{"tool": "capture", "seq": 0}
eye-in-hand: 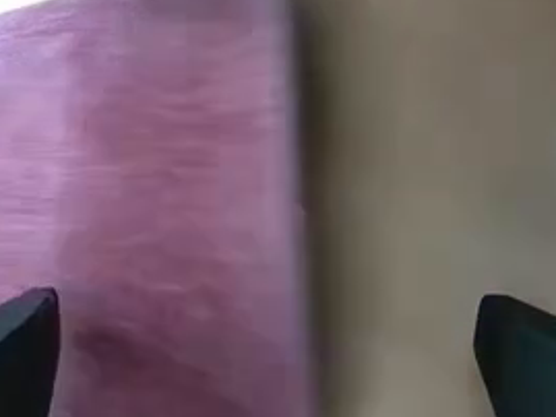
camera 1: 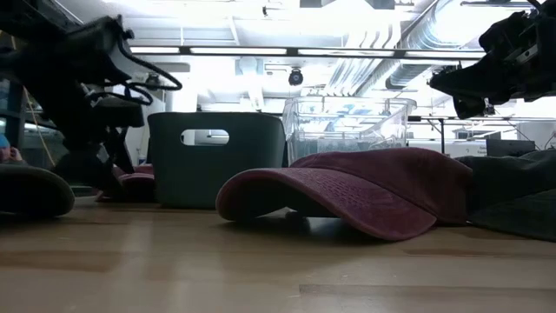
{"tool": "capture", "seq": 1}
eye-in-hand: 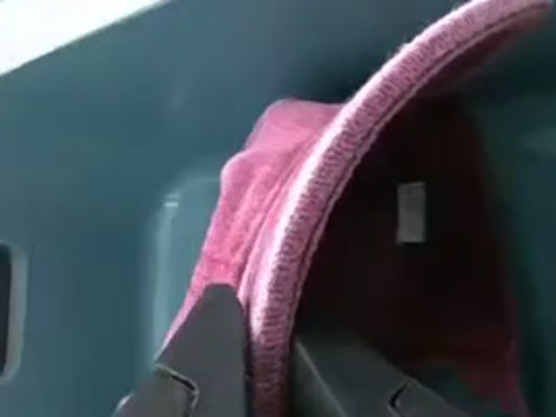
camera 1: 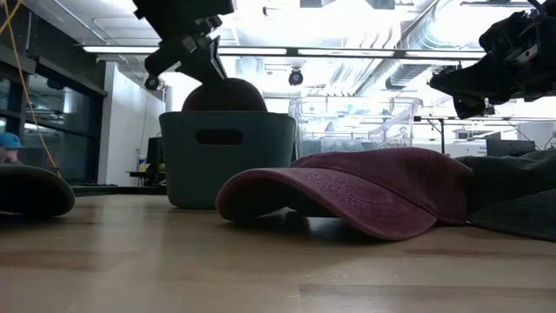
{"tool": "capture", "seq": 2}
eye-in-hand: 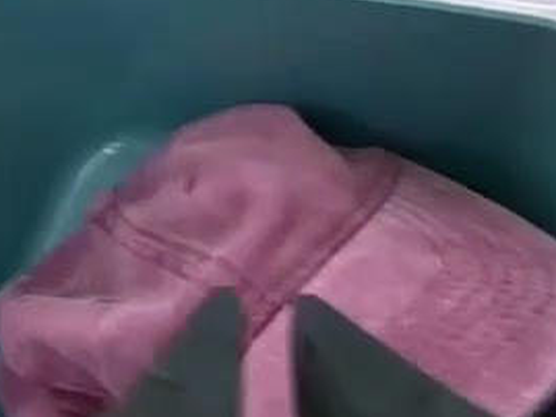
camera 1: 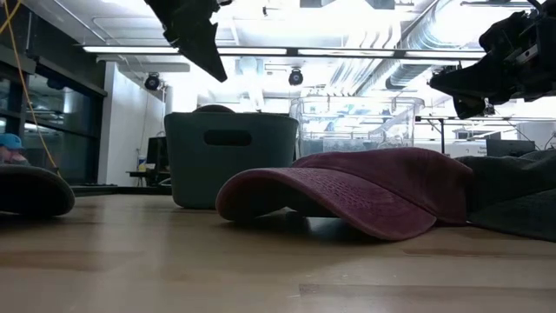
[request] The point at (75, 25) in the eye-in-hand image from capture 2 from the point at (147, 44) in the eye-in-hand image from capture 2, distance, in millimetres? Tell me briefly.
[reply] ~31 millimeters
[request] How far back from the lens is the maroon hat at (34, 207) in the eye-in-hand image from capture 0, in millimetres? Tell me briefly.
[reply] Close to 123 millimeters.
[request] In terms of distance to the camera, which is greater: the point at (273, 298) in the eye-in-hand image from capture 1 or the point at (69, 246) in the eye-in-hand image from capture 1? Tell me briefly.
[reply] That's the point at (69, 246) in the eye-in-hand image from capture 1.
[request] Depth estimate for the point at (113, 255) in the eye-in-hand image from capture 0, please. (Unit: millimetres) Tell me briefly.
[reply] The point at (113, 255) in the eye-in-hand image from capture 0 sits about 120 millimeters away.
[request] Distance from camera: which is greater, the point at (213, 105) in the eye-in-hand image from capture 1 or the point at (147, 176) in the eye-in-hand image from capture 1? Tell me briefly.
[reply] The point at (147, 176) in the eye-in-hand image from capture 1.
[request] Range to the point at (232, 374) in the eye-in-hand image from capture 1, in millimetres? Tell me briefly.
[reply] Depth: 75 millimeters.
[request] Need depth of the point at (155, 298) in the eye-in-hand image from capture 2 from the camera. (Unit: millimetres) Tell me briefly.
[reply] The point at (155, 298) in the eye-in-hand image from capture 2 sits about 218 millimeters away.
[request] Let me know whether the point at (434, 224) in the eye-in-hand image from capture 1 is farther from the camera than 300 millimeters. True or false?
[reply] False.
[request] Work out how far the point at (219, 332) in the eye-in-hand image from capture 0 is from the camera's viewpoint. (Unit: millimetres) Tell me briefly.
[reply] The point at (219, 332) in the eye-in-hand image from capture 0 sits about 119 millimeters away.
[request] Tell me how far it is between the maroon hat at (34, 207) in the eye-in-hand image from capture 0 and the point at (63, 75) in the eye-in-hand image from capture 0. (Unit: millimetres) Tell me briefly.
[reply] roughly 26 millimeters
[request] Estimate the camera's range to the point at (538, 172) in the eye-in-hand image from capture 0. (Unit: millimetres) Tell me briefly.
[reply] The camera is 120 millimeters from the point at (538, 172) in the eye-in-hand image from capture 0.
